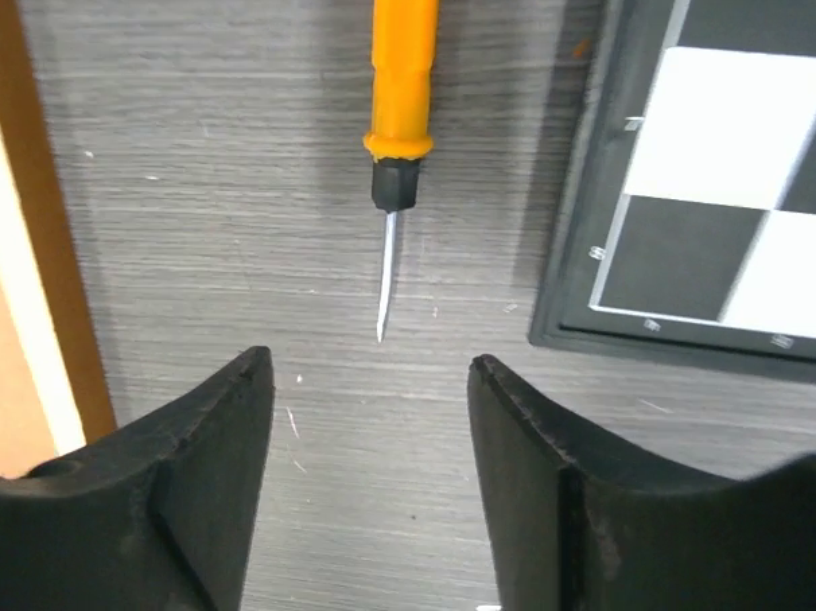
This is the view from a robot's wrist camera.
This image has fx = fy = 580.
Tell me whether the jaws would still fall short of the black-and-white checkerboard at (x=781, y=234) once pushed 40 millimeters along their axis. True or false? false
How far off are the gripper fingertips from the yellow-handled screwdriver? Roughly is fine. around 58 millimeters
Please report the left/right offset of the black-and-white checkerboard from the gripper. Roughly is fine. right 104 millimeters
